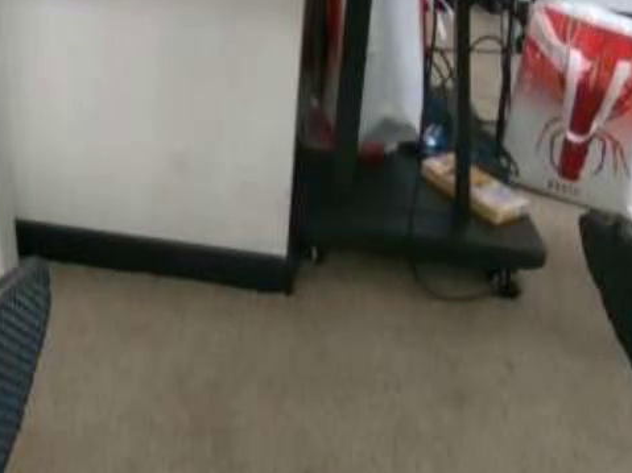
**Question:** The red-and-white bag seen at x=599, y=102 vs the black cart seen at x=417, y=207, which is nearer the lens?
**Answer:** the black cart

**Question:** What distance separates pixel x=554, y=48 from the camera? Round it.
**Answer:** 133 centimeters

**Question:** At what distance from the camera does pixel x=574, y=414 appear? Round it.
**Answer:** 90 centimeters

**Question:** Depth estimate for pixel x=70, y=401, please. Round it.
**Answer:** 78 centimeters

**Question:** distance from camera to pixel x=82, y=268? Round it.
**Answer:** 99 centimeters

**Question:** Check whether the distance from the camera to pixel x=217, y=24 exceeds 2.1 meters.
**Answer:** no

